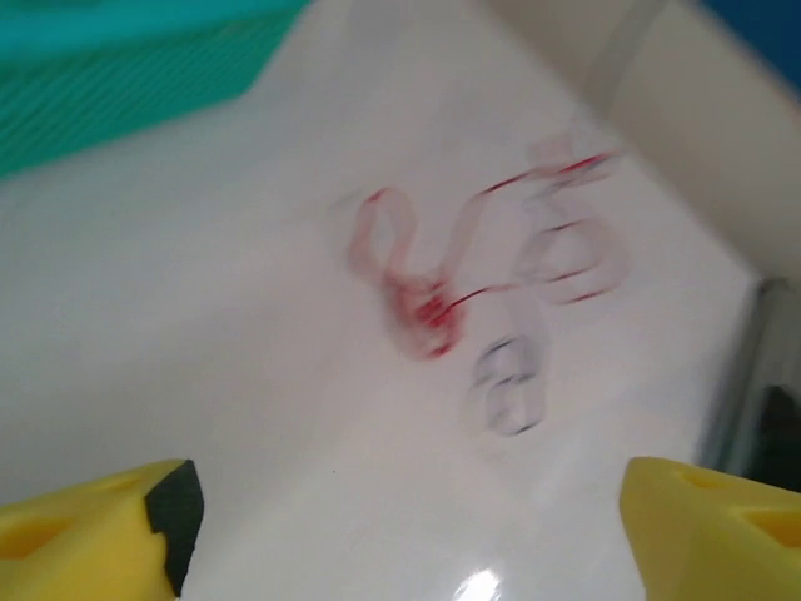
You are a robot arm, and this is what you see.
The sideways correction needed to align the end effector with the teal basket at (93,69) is 12.7 centimetres to the left.
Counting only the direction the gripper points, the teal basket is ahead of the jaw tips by 14.7 centimetres.
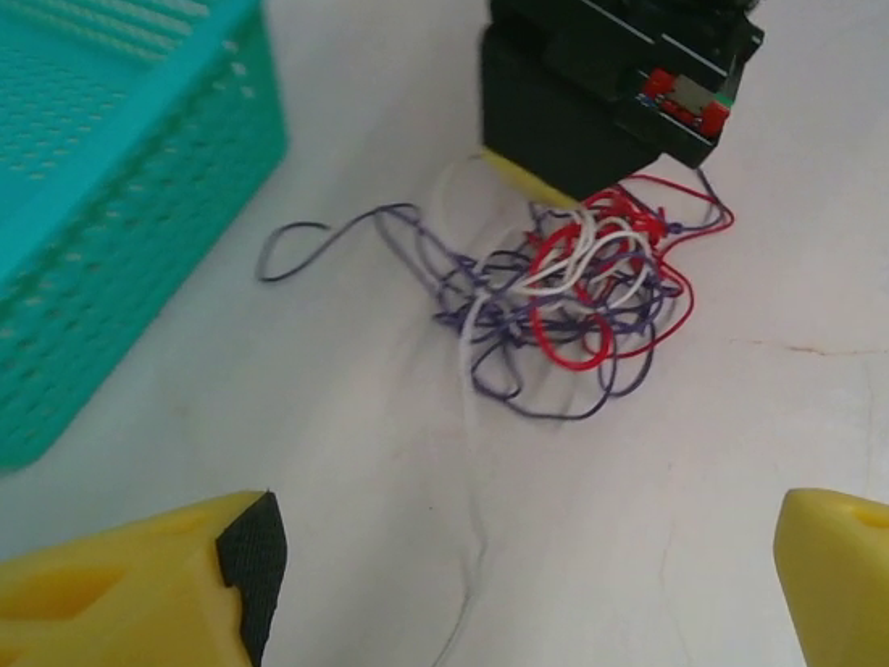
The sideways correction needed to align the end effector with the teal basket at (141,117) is 12.6 centimetres to the left.
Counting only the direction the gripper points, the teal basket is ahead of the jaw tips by 14.0 centimetres.
